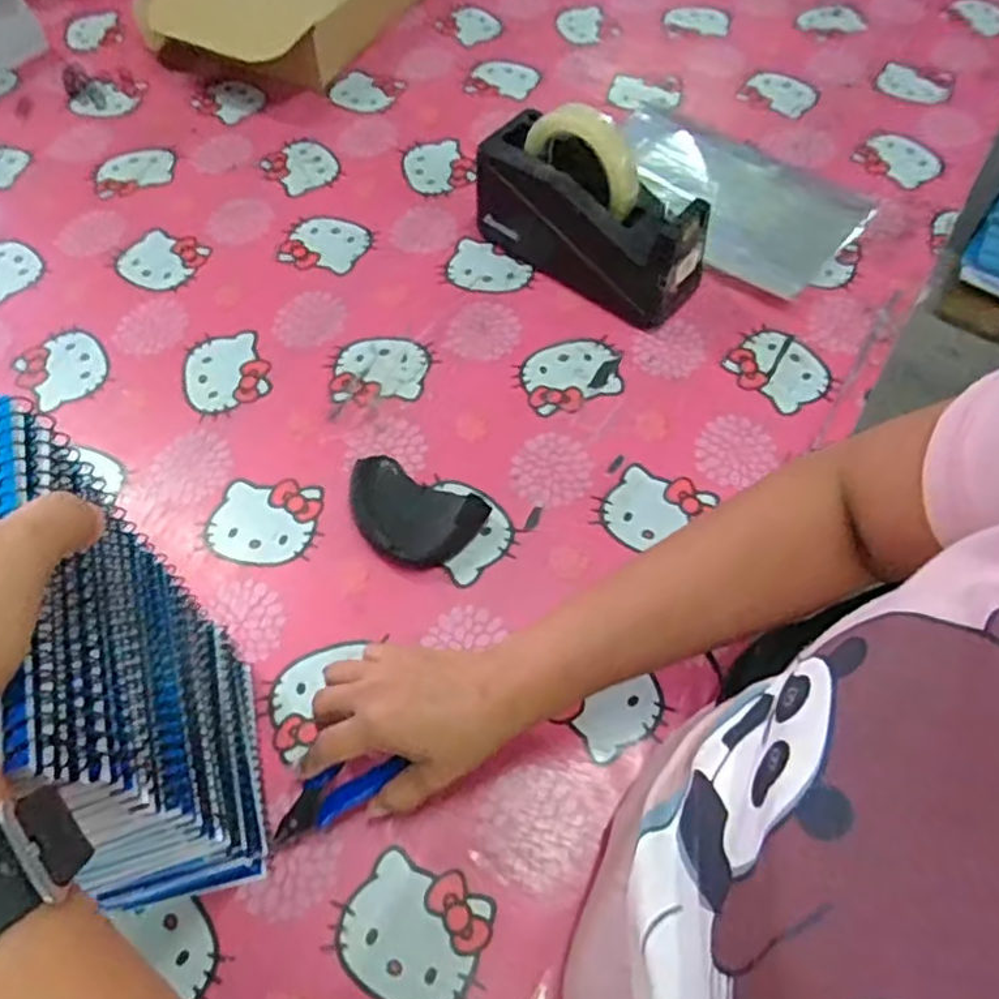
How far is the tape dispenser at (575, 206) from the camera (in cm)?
64.1
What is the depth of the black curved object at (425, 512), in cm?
54.8
